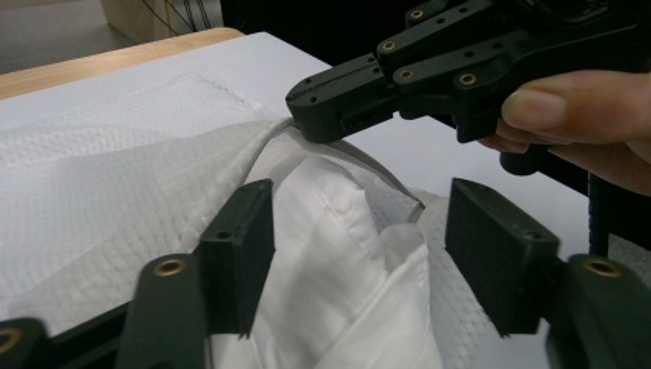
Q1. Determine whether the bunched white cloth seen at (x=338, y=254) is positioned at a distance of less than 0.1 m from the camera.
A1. No.

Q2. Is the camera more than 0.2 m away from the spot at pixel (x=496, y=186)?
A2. Yes.

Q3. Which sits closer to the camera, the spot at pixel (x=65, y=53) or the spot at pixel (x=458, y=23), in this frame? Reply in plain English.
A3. The nearer one is the spot at pixel (x=458, y=23).

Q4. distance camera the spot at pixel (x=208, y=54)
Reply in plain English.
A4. Somewhere near 0.429 m.

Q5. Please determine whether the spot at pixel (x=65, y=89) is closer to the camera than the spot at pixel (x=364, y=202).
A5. No.

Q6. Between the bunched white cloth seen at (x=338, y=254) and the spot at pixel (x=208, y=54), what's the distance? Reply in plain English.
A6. About 0.387 m, straight-line.

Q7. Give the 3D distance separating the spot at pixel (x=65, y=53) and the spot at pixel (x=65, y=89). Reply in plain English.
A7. Straight line: 1.509 m.

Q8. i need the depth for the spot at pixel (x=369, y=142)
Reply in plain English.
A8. 0.352 m.

